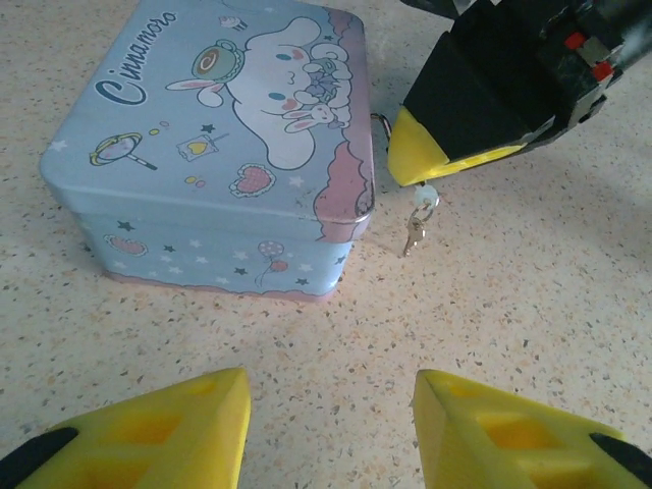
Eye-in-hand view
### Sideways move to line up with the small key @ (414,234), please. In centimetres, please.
right 5.0

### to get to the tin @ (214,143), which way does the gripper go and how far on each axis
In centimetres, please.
left 5.0 / up 3.5 / forward 10.0

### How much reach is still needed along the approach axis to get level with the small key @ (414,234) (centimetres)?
15.1

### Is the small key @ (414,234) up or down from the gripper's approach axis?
down

